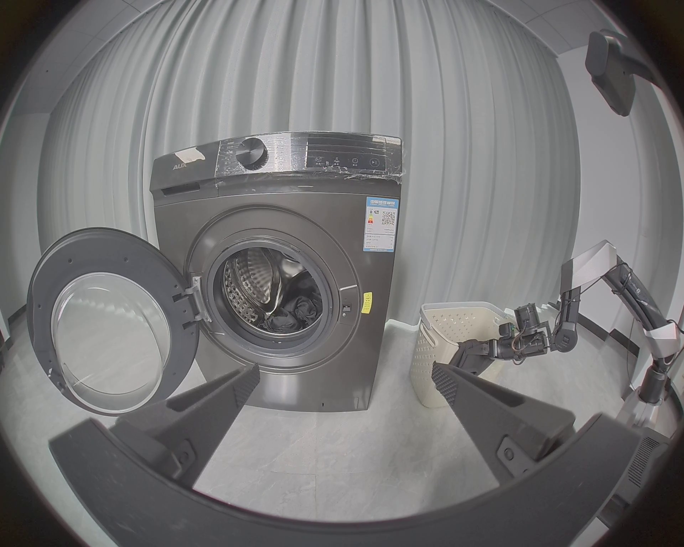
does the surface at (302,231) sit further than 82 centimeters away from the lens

No.

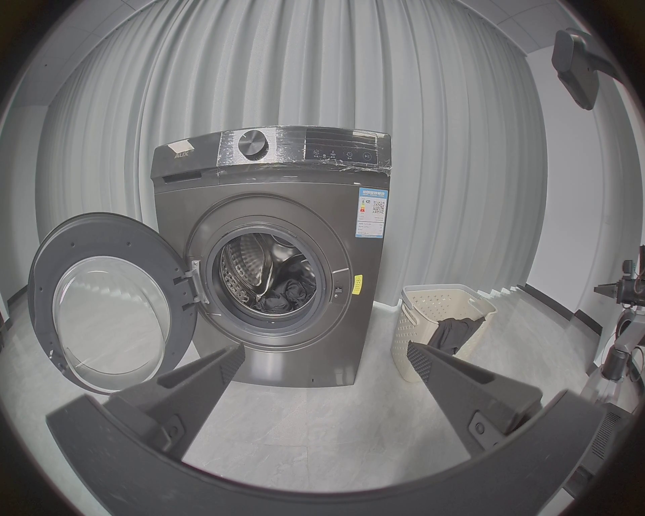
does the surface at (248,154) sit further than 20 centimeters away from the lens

Yes.

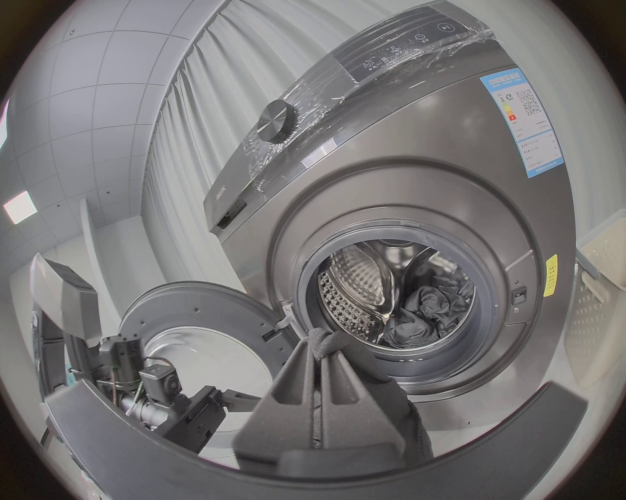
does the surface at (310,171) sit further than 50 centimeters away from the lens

No.

